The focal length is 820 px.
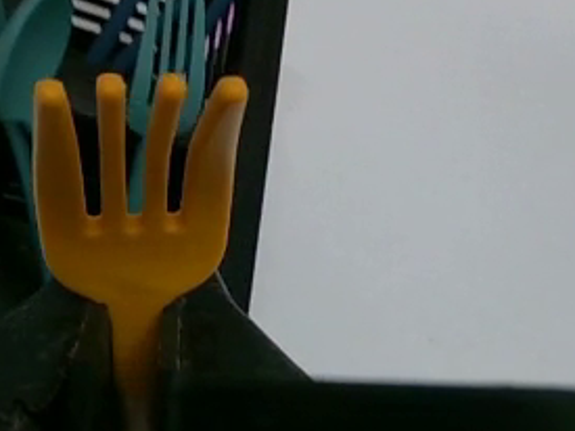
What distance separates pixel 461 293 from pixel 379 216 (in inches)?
2.45

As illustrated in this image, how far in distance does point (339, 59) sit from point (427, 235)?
0.375ft

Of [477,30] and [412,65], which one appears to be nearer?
[412,65]

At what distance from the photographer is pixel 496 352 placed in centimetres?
47.1

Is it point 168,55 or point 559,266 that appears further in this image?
point 559,266

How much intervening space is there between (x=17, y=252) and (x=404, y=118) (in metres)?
0.25

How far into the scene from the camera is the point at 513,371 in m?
0.47

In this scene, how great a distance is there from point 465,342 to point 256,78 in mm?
231

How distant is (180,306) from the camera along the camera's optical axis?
10.4cm

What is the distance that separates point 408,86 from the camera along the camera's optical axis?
509mm

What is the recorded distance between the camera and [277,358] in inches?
3.58

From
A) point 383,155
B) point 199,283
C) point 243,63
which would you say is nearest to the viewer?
point 199,283

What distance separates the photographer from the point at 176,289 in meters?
0.11

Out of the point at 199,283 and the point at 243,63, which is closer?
the point at 199,283

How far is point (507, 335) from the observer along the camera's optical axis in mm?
479

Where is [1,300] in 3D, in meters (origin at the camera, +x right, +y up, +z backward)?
(-0.120, -0.036, -0.336)

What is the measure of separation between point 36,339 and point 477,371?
0.40 m

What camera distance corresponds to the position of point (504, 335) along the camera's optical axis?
1.569ft

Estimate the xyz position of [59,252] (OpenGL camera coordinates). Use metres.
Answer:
(-0.029, -0.005, -0.101)

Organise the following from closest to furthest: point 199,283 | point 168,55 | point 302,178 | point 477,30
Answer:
point 199,283
point 168,55
point 302,178
point 477,30

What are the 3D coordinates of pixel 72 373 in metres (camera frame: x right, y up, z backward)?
(-0.022, -0.016, -0.081)

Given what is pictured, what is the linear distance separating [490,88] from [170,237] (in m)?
0.47

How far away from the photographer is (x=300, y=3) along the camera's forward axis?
1.613 feet
